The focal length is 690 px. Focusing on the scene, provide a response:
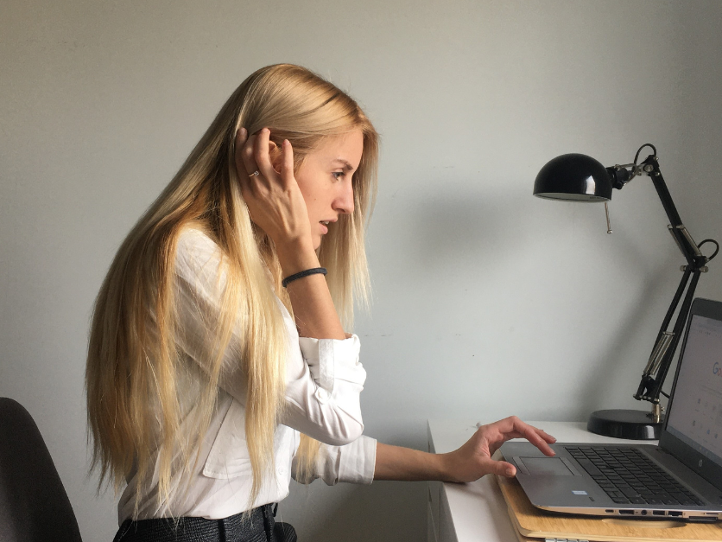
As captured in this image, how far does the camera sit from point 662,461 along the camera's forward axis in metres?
1.13

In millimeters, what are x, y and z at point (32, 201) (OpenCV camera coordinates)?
(-810, -171, 1630)

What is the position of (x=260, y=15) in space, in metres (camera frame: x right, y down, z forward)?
(-0.24, -0.61, 1.62)

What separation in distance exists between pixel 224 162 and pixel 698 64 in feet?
3.81

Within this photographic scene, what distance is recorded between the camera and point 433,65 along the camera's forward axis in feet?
5.32

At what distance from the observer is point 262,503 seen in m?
0.96

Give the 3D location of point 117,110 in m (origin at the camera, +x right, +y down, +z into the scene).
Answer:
(-0.59, -0.39, 1.63)

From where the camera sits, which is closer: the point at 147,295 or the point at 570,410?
the point at 147,295

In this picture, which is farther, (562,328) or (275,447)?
(562,328)

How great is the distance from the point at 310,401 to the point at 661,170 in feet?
3.65

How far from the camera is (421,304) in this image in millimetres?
1647

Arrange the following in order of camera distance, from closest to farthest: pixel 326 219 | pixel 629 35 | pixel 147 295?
pixel 147 295
pixel 326 219
pixel 629 35

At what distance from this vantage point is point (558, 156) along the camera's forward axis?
5.11ft

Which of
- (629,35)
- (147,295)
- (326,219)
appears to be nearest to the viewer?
(147,295)

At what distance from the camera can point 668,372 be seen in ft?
5.22

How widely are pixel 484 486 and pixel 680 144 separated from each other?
0.96 meters

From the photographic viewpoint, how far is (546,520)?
886 millimetres

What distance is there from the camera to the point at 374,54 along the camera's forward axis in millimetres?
1618

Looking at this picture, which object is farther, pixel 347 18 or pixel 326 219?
pixel 347 18

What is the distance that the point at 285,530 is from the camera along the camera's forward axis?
1.12m

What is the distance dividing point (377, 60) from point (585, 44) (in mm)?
470

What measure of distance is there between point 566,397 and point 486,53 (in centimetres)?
82

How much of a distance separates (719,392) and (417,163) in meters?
0.81
